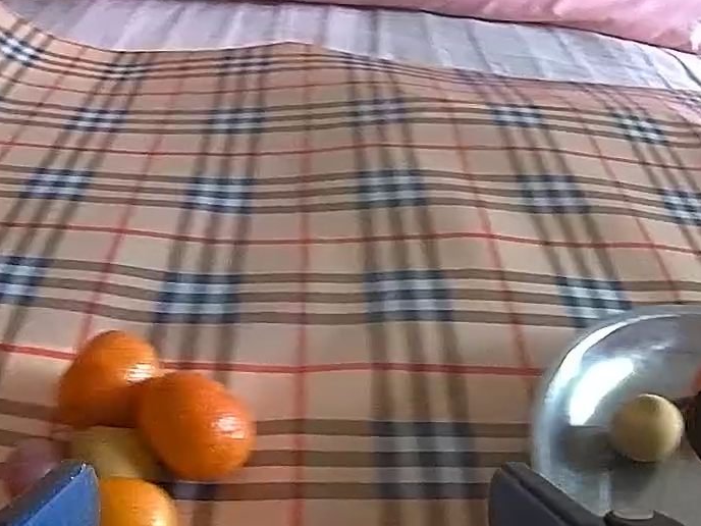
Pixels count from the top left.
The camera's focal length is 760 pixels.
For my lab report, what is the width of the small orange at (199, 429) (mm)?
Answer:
Approx. 43 mm.
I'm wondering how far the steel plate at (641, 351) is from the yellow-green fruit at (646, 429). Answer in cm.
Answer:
Approx. 5.1 cm.
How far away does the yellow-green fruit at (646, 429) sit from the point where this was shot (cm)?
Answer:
Approx. 27.7 cm.
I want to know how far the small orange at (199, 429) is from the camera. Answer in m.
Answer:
Approx. 0.260 m.
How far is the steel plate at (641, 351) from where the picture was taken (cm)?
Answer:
Approx. 31.7 cm.
